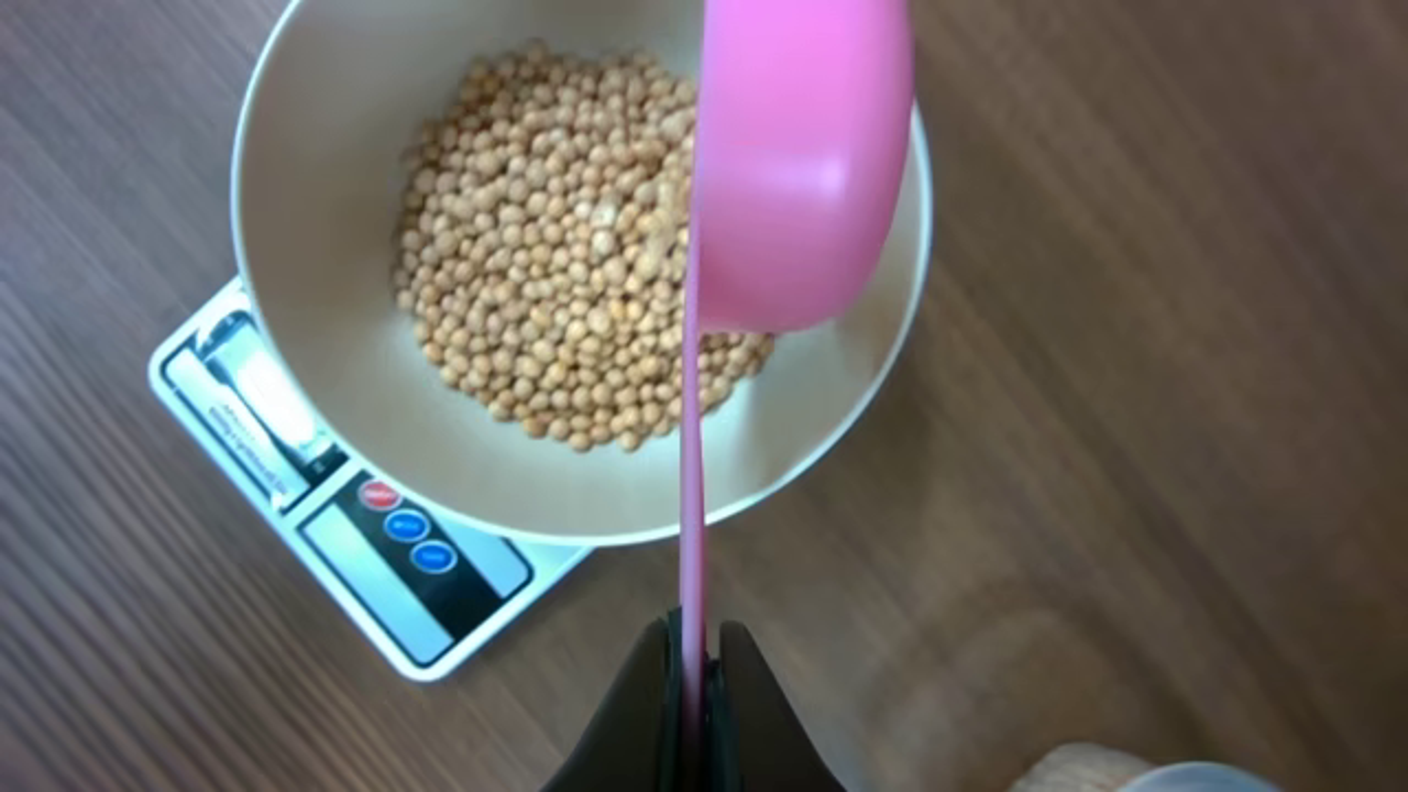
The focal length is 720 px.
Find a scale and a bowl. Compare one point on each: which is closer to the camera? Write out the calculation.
Scale: at (432, 581), depth: about 24.8 cm
Bowl: at (364, 62), depth: about 19.0 cm
Comparison: 19.0 < 24.8
Closer: bowl
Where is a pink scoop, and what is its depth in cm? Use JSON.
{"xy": [808, 58], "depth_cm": 9.9}
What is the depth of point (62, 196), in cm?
25.9
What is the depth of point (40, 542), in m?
0.255
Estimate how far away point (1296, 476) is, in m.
0.297
